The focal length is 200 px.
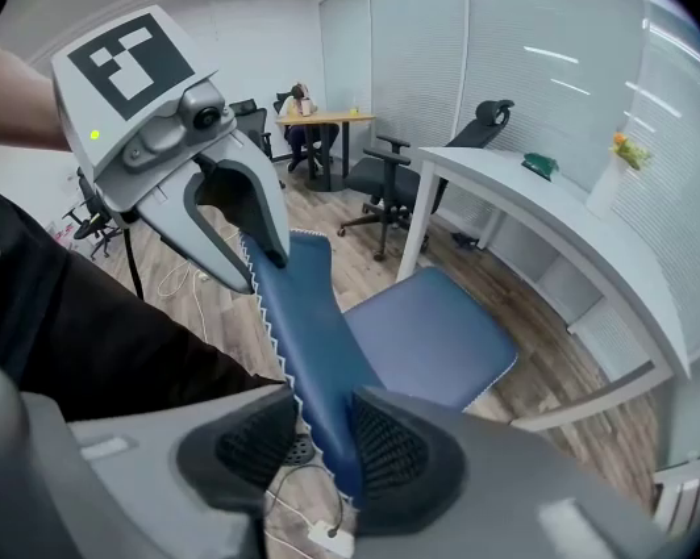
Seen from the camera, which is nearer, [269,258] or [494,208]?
[269,258]

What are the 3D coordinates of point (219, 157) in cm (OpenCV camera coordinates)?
(-8.7, -8.6, 10.7)

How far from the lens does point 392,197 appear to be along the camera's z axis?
1.09 meters

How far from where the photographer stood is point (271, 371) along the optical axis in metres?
0.83

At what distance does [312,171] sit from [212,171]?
97.13 inches

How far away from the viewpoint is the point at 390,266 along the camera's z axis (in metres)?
1.32

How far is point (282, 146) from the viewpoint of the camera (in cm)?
267.6

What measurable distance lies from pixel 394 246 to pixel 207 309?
134.9cm

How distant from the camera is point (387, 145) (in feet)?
6.50

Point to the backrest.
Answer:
[296, 320]

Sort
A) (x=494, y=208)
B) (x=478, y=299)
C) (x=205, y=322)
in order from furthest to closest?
1. (x=494, y=208)
2. (x=478, y=299)
3. (x=205, y=322)

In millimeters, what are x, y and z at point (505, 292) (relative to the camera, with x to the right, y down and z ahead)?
(1087, 80, 1215)

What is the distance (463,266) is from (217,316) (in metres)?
1.68

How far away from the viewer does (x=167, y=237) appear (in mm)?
89

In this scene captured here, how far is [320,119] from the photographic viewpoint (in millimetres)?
1456

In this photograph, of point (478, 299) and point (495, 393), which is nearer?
point (495, 393)

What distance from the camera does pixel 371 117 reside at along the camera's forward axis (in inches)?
61.50

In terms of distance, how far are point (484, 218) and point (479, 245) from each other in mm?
223
